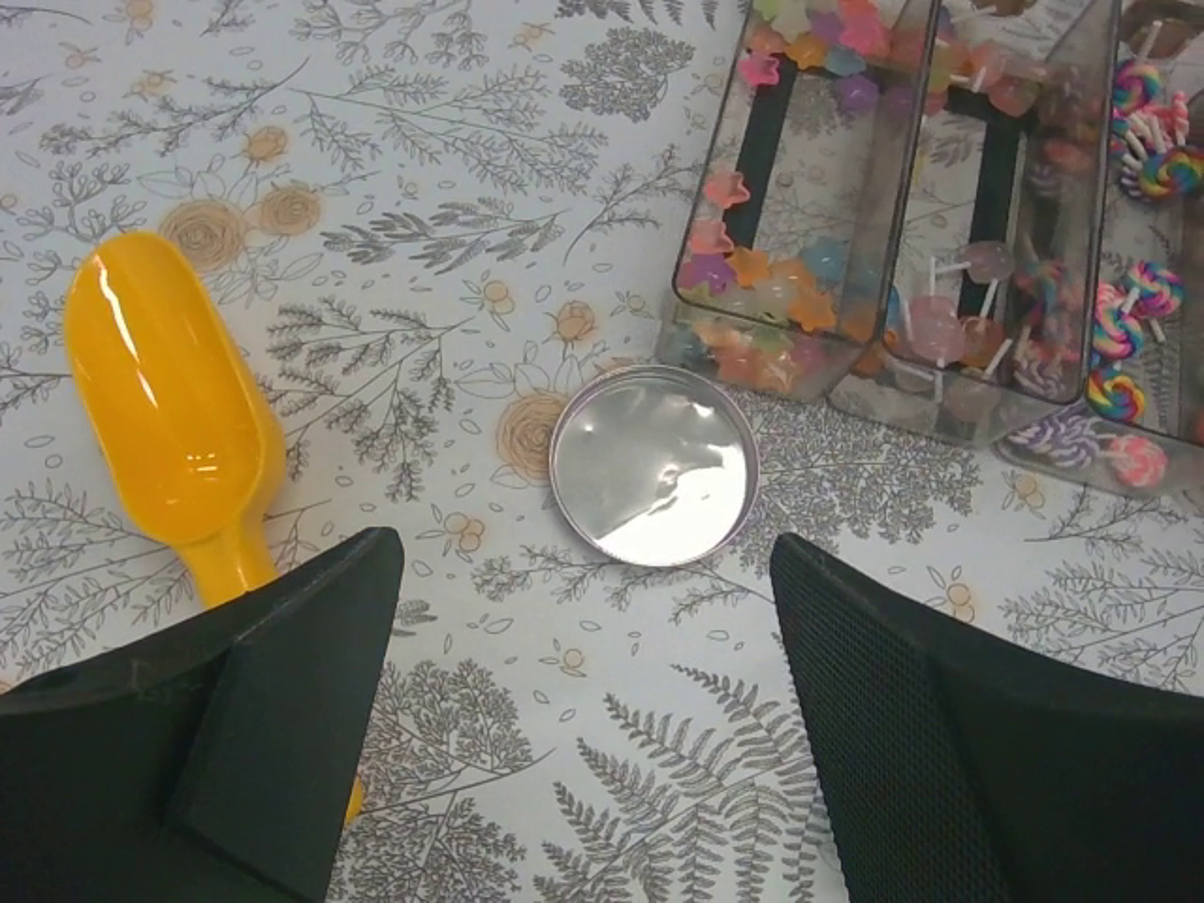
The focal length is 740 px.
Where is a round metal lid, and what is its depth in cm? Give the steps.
Pixel: (653, 450)
Edge pixels: (550, 465), (757, 465)
Apparent span = 757 - 550 = 207 px
Real span: about 8.8 cm
Depth = focal length * real span / apparent span = 740 * 8.8 / 207 = 31.5 cm
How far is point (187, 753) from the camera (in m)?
0.07
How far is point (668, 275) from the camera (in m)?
0.34
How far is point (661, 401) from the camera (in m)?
0.32
